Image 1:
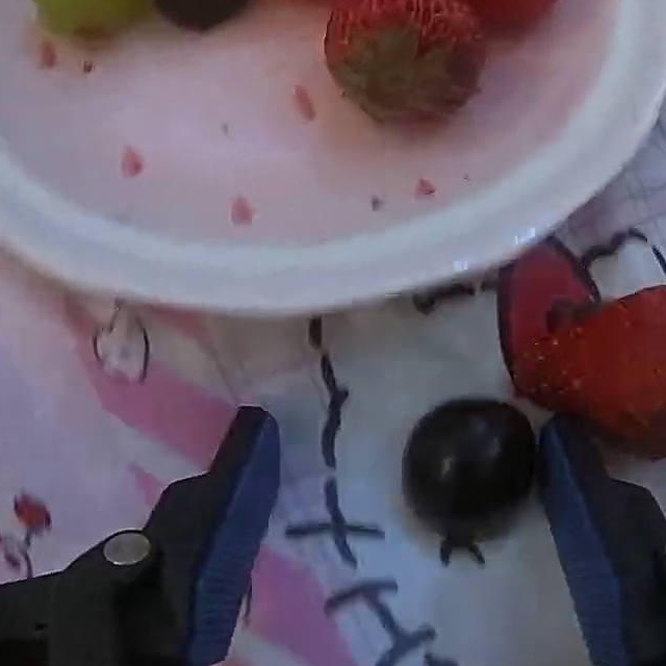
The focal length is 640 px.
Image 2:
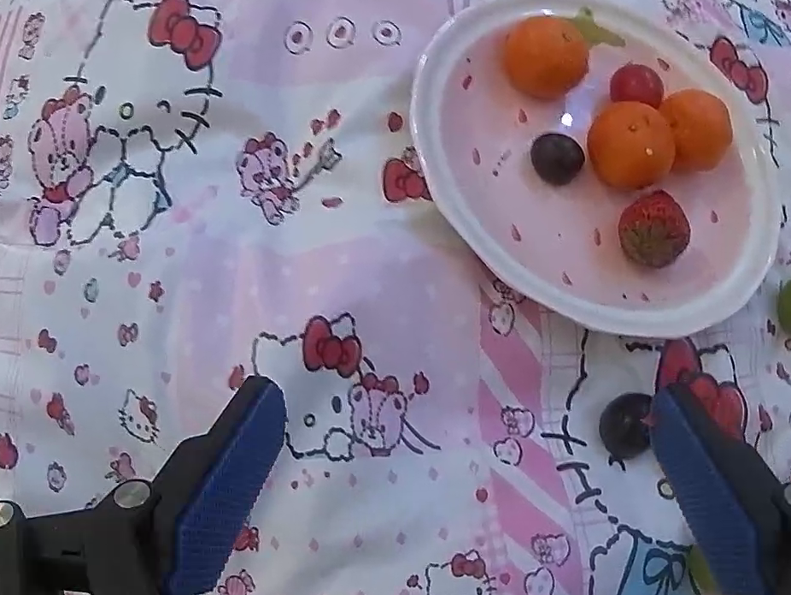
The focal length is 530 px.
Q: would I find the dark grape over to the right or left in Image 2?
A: right
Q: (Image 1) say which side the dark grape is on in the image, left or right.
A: right
